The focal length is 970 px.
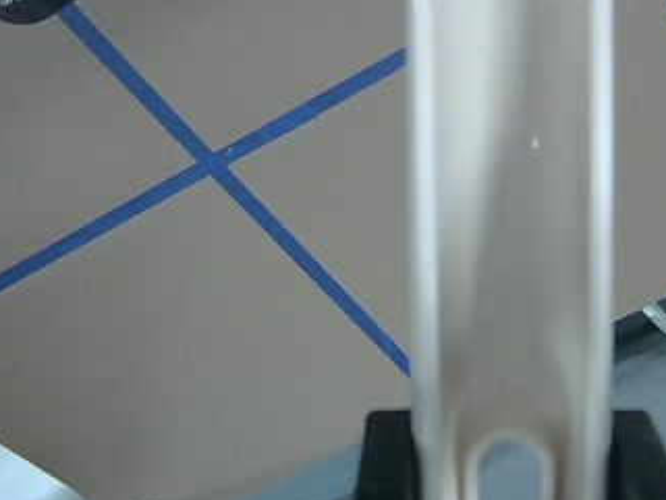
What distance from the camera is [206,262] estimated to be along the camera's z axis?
1.730 feet

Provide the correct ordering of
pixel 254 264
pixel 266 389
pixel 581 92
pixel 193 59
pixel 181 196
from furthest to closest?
pixel 266 389 > pixel 254 264 > pixel 181 196 > pixel 193 59 > pixel 581 92

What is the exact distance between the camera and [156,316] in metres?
0.55

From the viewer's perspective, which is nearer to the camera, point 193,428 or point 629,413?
point 629,413

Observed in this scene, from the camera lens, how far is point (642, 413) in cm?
15.0

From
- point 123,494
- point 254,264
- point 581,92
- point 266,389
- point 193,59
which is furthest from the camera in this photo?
point 123,494

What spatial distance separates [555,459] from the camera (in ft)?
0.47

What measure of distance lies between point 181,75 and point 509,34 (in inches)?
12.94

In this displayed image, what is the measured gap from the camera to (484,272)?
0.14m

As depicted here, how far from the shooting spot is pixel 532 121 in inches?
5.49

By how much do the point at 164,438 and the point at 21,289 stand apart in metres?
0.15

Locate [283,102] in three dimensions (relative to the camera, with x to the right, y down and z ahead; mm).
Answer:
(-23, -70, 464)

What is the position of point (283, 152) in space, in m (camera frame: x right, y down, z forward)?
(-0.024, -0.048, 0.482)

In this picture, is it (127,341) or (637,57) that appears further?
(127,341)

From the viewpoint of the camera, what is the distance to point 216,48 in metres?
0.44

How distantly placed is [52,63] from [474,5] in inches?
13.34

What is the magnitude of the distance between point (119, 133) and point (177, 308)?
11.8 cm

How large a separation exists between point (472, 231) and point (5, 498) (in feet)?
2.30

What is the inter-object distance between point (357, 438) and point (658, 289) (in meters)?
0.22

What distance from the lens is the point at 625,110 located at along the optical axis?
1.572 feet

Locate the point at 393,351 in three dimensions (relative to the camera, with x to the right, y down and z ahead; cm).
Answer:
(3.6, 6.1, 58.5)

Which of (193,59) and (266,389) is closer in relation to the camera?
(193,59)

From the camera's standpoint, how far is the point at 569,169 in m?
0.14
